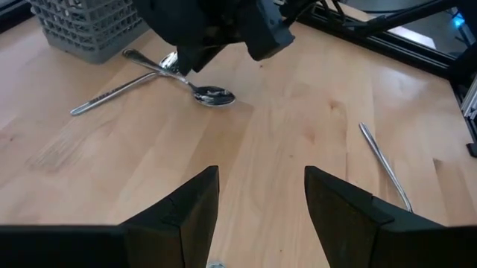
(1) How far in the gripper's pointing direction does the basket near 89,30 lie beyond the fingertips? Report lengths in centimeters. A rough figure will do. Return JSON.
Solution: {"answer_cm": 22}
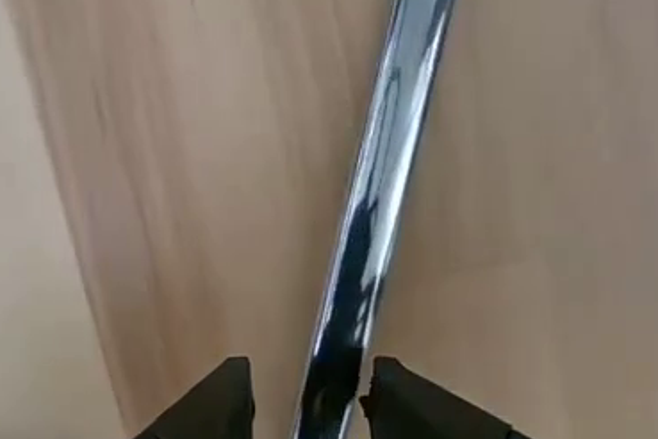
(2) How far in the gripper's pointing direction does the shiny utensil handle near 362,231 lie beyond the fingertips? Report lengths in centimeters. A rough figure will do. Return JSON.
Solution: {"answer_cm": 2}
